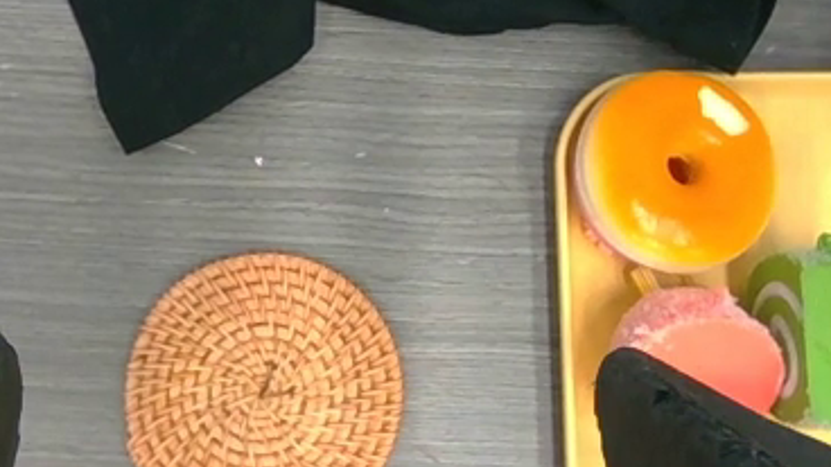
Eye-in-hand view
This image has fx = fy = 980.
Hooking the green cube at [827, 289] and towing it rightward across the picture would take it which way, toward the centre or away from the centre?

Away from the centre.

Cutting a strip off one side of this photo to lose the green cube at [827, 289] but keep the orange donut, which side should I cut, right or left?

Right.

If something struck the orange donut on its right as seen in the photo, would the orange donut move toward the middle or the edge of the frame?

The middle.

